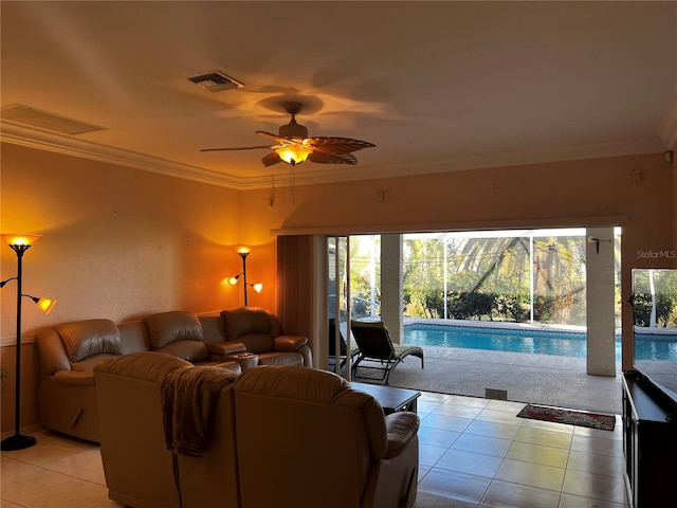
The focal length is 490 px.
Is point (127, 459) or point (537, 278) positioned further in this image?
point (537, 278)

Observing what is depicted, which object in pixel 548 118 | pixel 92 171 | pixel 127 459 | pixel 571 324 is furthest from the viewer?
pixel 571 324

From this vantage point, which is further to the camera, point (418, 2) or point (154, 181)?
point (154, 181)

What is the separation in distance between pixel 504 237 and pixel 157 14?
421 inches

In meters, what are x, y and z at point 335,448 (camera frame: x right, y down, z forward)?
(-0.01, 0.89, 2.26)

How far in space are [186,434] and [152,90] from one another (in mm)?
2267

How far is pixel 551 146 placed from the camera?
4941mm

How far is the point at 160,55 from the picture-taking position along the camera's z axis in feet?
9.14

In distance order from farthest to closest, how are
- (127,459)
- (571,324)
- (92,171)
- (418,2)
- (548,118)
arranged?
(571,324) > (92,171) > (548,118) > (127,459) > (418,2)

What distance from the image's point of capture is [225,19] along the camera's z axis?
2.39 m

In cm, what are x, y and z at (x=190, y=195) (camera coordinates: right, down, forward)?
(-188, -75, 627)

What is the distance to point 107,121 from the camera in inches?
163

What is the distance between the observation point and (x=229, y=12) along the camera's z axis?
2.32m

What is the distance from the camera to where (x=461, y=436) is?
4348mm

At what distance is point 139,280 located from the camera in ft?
18.2

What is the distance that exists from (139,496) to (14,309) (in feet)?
7.95

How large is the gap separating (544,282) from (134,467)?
10338 mm

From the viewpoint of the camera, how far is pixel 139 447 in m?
2.87

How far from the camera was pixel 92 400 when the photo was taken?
4.14 metres

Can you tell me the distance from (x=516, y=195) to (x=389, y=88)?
8.31 ft

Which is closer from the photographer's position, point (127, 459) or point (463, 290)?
point (127, 459)

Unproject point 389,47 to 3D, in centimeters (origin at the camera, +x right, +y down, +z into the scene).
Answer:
(28, -113, 268)

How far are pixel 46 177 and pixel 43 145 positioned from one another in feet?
0.96
